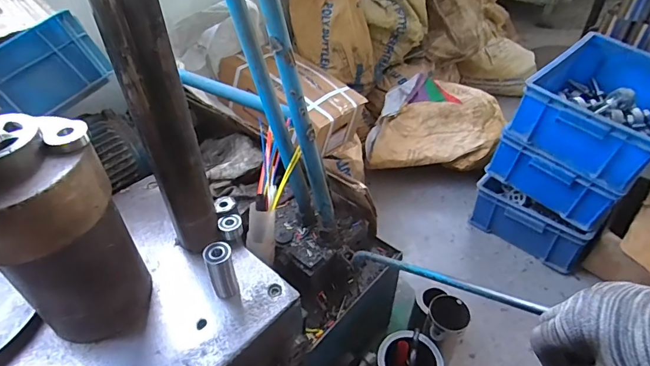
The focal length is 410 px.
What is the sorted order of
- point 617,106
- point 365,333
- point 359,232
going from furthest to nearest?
1. point 617,106
2. point 365,333
3. point 359,232

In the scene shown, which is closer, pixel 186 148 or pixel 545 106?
pixel 186 148

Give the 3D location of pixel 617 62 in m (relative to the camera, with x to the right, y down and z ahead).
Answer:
(0.790, -0.326, 1.136)

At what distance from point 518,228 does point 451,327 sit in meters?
0.48

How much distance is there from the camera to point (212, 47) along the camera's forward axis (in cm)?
113.6

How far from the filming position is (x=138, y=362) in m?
0.50

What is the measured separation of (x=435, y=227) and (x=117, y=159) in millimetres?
867

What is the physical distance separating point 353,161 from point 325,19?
17.80 inches

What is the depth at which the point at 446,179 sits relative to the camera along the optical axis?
4.543ft

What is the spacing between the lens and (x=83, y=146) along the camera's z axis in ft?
1.32

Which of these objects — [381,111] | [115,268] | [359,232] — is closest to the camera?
[115,268]

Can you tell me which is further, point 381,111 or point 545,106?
point 381,111

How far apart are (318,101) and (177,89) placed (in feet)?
2.21

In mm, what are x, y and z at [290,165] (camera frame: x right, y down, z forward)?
(-57, -29, 678)

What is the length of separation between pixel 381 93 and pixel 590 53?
63.5cm

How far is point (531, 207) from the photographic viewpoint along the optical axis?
1.12m

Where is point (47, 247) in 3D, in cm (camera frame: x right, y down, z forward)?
(-26.2, 6.1, 38.4)

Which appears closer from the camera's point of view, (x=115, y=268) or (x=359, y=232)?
(x=115, y=268)

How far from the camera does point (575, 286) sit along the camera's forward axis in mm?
1108

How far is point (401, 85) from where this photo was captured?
1502mm

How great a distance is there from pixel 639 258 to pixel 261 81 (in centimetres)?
86.2

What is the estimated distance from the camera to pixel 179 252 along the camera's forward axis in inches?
24.62

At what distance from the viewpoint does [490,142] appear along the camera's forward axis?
1.32 metres
